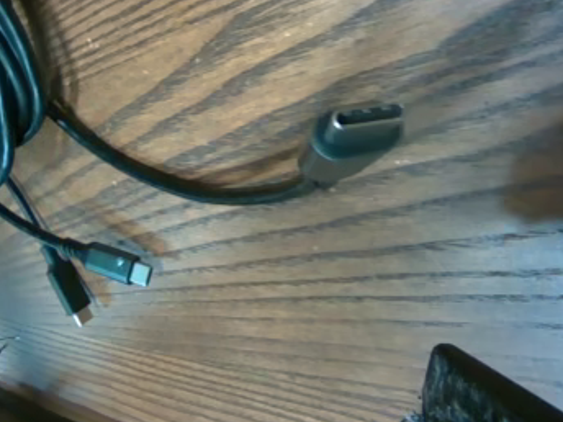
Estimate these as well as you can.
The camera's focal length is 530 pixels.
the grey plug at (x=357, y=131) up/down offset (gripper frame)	Up 0.034 m.
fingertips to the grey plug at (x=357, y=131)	0.055 m.
